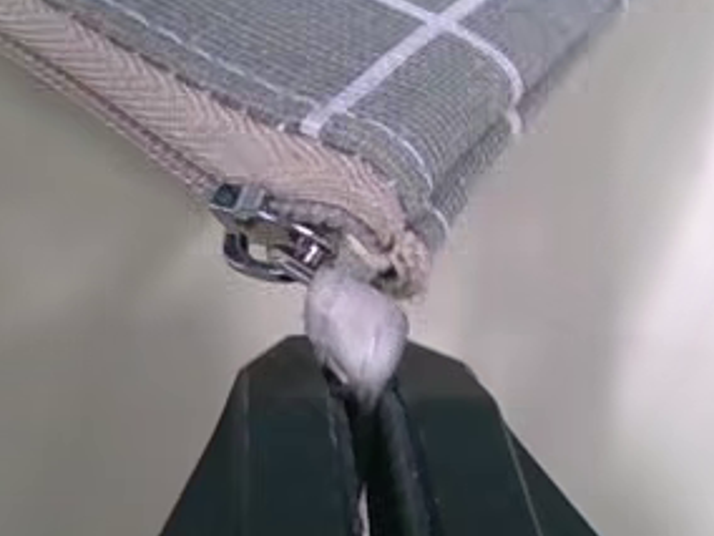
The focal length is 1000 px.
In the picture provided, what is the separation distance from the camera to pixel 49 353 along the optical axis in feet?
0.455

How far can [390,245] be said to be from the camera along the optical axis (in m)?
0.096

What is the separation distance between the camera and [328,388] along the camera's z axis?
80 millimetres

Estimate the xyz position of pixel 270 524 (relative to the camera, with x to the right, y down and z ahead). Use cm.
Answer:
(-0.6, 1.7, 6.4)

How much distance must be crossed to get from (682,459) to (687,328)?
21 mm

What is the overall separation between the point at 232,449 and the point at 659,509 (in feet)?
0.257

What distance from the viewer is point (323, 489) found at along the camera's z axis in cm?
6.7

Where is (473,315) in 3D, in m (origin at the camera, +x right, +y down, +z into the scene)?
(0.016, 0.007, 0.146)

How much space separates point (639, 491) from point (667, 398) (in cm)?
1.5

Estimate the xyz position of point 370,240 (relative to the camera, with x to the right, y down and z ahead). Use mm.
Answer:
(1, -3, 97)

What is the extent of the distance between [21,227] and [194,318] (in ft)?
0.105

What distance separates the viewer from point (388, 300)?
0.284 feet

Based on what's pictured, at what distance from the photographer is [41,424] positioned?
0.434 feet

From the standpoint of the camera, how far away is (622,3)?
13.9cm

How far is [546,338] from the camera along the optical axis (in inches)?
5.71

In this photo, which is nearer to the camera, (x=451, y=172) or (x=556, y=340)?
(x=451, y=172)

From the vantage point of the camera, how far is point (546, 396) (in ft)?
0.458

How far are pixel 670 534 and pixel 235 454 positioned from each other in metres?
0.078
